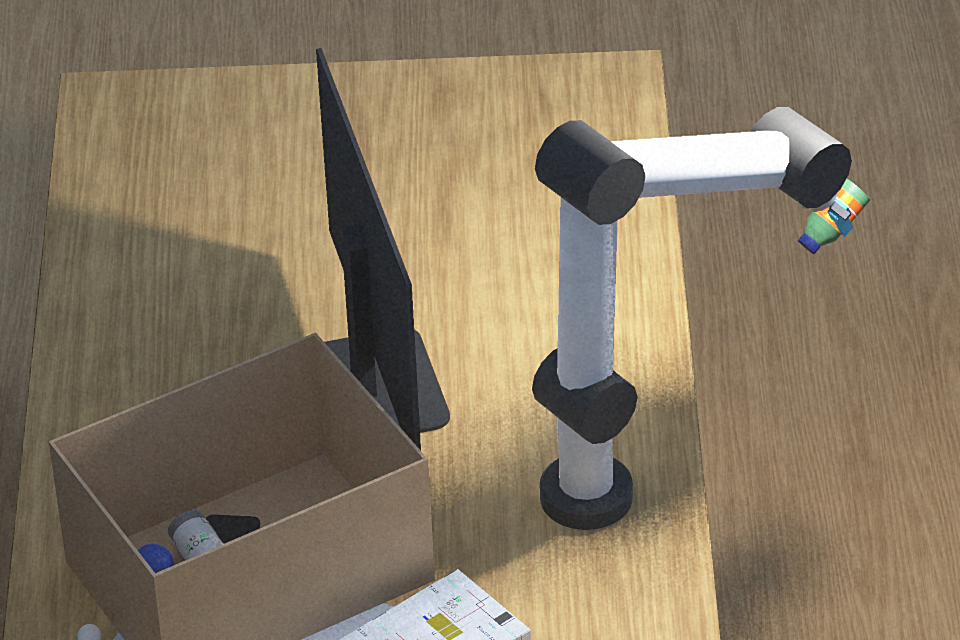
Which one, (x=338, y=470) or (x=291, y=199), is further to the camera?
(x=291, y=199)

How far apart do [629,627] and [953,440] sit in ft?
4.434

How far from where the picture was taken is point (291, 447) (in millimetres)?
5180

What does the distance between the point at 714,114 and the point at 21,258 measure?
50.32 inches

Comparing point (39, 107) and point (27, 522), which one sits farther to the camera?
point (39, 107)

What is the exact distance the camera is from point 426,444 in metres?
5.234

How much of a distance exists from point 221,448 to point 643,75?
1.114m

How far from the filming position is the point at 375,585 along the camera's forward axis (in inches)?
195.73

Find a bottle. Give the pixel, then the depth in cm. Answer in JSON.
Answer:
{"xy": [823, 222], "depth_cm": 514.6}

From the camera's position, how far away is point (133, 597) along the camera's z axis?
485.2 cm

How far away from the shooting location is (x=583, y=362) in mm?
4932

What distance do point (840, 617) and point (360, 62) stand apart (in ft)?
3.754

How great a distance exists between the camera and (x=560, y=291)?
192.55 inches

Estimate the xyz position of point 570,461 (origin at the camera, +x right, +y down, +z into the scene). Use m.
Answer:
(0.121, 0.189, 5.053)

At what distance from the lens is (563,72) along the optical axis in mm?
5875

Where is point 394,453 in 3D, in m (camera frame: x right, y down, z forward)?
(-0.113, 0.176, 4.975)

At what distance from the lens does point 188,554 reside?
16.418ft
